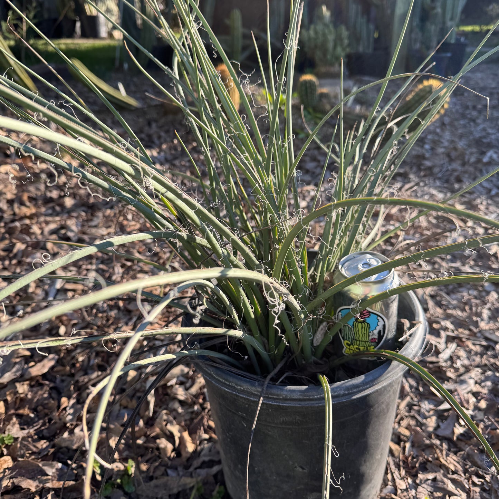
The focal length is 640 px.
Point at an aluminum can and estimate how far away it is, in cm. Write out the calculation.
Location: (371, 317)
Edge pixels: (363, 251), (368, 361)
Size in pixels = √((368 - 363)² + (361 - 251)²) = 110 px
Physical size ≈ 11.8 cm
Distance from the camera = focal length · physical size / size in pixels = 640 · 11.8 / 110 = 68.7 cm
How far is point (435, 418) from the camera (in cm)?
83.1
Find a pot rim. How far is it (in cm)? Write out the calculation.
Location: (338, 386)
Edge pixels: (212, 383), (422, 348)
Size in pixels = √((422 - 212)² + (383 - 348)²) = 213 px
Physical size ≈ 22.1 cm
Distance from the camera = focal length · physical size / size in pixels = 640 · 22.1 / 213 = 66.4 cm
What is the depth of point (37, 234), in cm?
98.0
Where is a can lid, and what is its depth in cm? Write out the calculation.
Location: (364, 265)
Edge pixels: (339, 263), (392, 269)
Size in pixels = √((392 - 339)² + (269 - 263)²) = 53 px
Physical size ≈ 5.7 cm
Distance from the camera = focal length · physical size / size in pixels = 640 · 5.7 / 53 = 68.8 cm
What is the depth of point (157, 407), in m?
0.837
